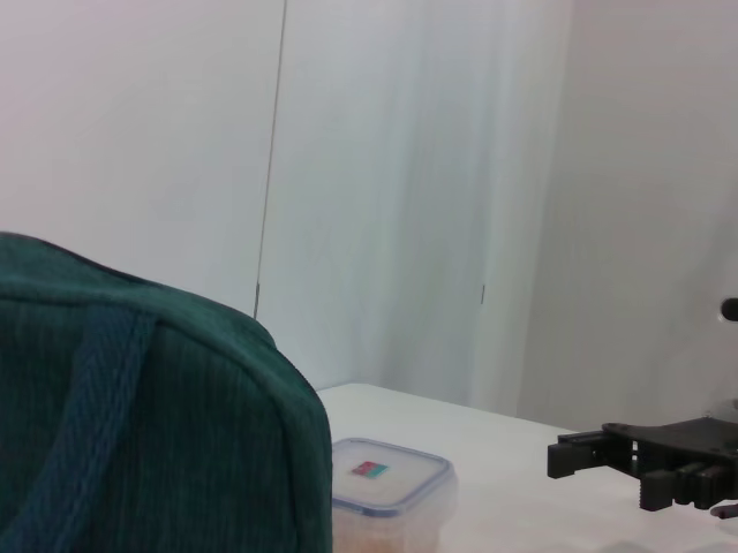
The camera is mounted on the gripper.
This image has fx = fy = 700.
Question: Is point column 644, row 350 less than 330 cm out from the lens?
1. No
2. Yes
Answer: 2

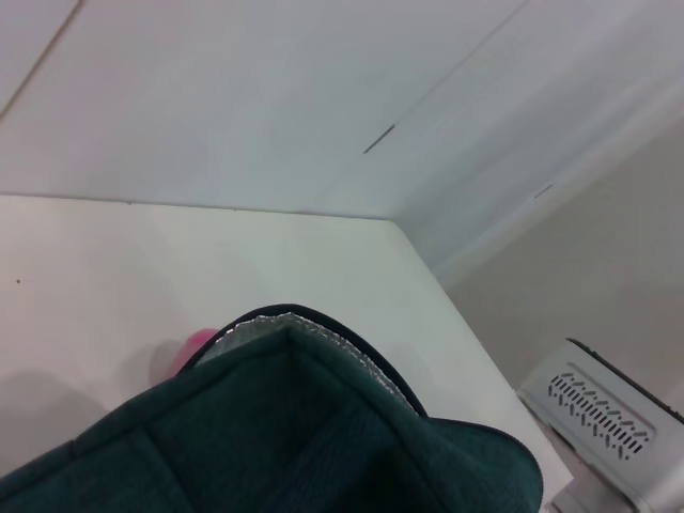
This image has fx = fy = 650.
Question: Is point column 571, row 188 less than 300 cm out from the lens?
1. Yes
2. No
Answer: 1

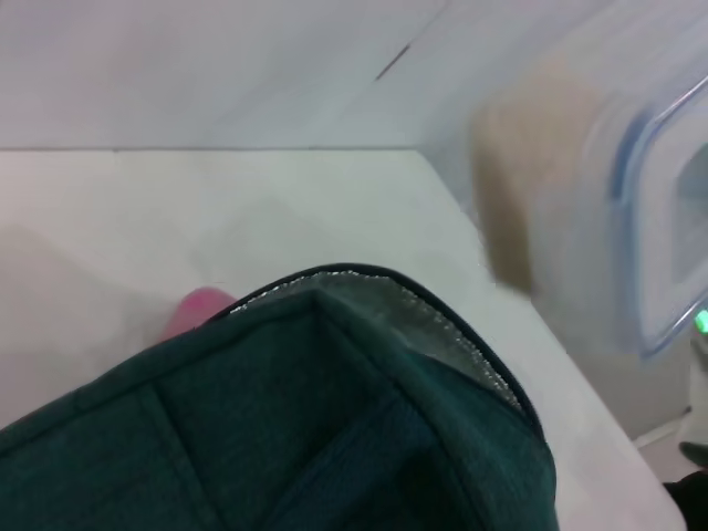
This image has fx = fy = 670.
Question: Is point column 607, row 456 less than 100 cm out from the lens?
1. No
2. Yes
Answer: 2

